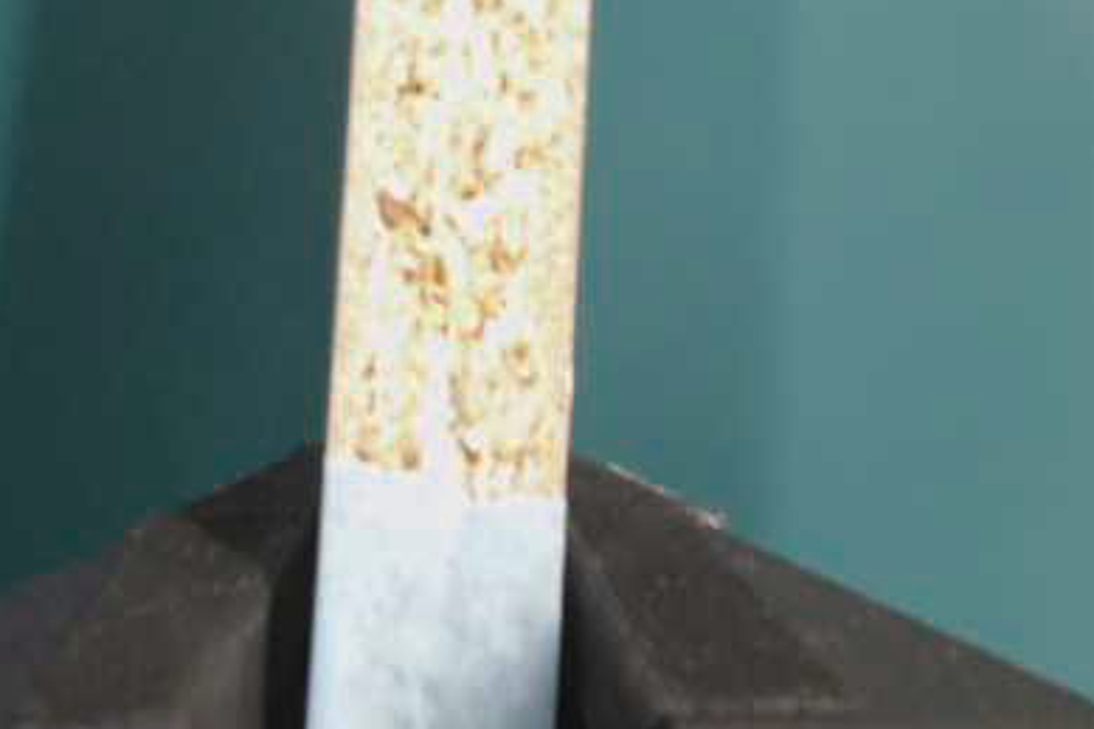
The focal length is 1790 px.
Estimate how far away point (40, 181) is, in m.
0.188
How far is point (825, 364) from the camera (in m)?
0.173
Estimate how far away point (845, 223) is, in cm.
17.4
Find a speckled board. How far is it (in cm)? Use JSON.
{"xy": [465, 130], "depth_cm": 12.3}
